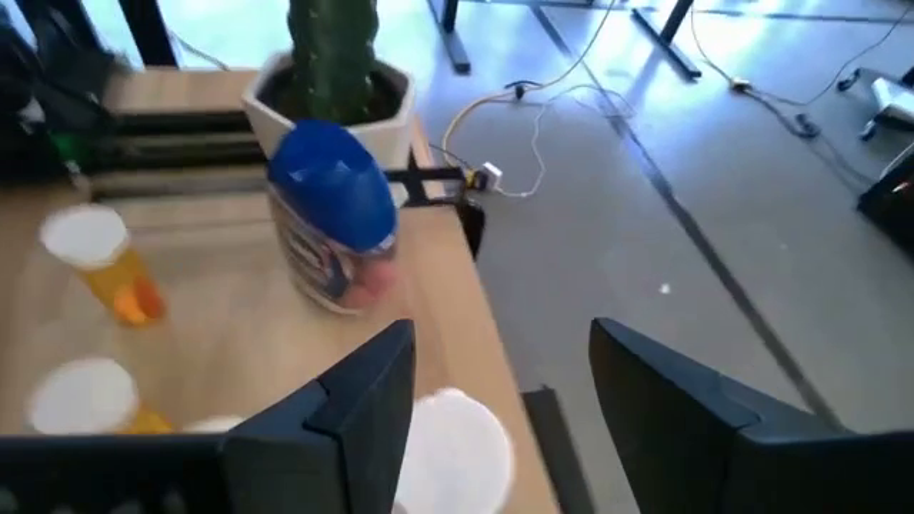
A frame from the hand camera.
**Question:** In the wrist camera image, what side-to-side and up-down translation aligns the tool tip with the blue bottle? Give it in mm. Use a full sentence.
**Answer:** To point right at the blue bottle, I need to shift 66 mm to the left and 10 mm up.

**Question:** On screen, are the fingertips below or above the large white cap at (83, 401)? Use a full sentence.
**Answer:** In the 2D image, the fingertips are above the large white cap at (83, 401).

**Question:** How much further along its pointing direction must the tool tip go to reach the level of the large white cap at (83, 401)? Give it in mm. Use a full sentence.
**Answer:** Along the gripper's pointing direction, the large white cap at (83, 401) lies ahead of the fingertips by 27 mm.

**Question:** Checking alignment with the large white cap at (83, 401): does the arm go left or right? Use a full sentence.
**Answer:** With respect to the fingers, the large white cap at (83, 401) is located on the left.

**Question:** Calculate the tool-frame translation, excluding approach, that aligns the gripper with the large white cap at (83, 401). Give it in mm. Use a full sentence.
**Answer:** To center the large white cap at (83, 401) on the tool axis, the gripper moves 135 mm to the left and 40 mm down.

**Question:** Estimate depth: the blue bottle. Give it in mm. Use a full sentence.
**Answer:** In camera coordinates, the blue bottle has a depth of 190 mm.

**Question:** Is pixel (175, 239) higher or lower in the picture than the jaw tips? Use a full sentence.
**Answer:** In the picture, pixel (175, 239) appears higher than the jaw tips.

